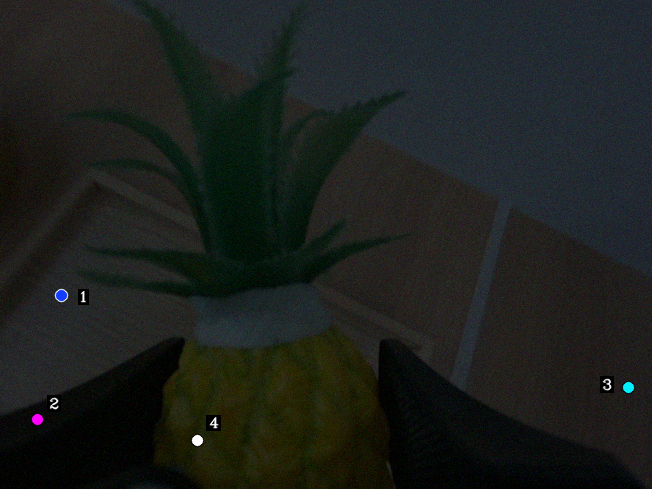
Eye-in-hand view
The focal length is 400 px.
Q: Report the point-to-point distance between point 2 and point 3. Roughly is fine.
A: around 391 mm
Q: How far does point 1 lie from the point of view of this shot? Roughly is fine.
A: around 242 mm
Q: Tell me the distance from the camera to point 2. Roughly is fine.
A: around 68 mm
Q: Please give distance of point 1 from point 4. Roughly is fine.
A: around 215 mm
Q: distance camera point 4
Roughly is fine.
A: around 79 mm
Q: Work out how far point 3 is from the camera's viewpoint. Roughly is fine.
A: around 315 mm
